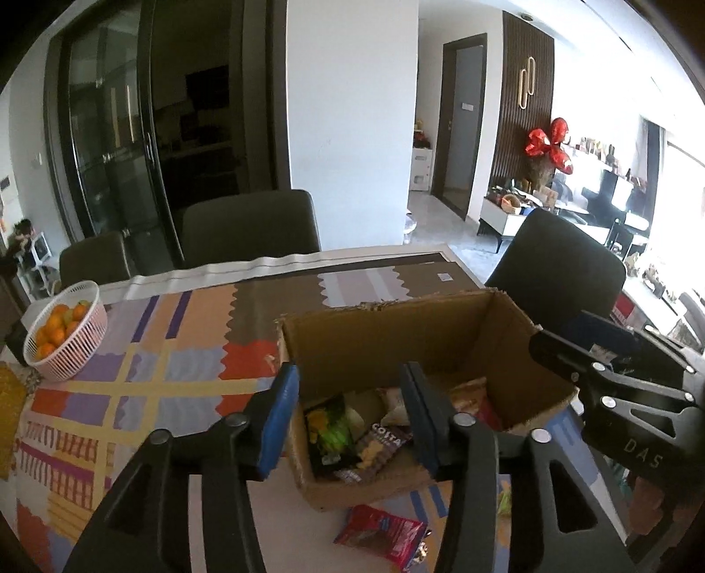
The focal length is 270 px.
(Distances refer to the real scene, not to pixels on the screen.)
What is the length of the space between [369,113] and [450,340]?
1.155 m

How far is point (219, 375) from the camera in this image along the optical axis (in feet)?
1.136

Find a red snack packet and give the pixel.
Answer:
(388,535)

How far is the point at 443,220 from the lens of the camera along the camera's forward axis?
2.613 m

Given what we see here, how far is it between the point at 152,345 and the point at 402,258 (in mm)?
538

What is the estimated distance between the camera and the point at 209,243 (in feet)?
2.087

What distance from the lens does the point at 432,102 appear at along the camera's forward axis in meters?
2.691

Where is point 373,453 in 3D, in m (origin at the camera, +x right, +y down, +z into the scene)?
(0.025, 0.160, 0.251)

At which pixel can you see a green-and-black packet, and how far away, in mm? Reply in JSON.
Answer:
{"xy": [331, 432], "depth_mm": 273}

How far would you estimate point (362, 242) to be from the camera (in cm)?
146.3

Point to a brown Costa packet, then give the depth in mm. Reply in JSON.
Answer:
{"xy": [378, 445], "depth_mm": 256}

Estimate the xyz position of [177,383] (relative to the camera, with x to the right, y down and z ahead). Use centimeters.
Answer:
(-25.3, 12.3, 32.7)

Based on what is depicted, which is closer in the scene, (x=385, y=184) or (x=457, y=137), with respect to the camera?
(x=385, y=184)

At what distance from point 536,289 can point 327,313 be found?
68.5 cm

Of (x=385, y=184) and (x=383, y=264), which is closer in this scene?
(x=383, y=264)

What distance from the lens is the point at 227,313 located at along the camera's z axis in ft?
1.467

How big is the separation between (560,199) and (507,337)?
10.984 ft

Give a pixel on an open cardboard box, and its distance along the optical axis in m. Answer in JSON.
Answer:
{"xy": [388, 334], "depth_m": 0.265}

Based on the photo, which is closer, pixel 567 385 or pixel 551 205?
pixel 567 385

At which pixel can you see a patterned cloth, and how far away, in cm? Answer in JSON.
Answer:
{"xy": [154, 375], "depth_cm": 33.2}

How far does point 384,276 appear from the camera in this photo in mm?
538

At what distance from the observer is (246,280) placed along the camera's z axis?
523mm
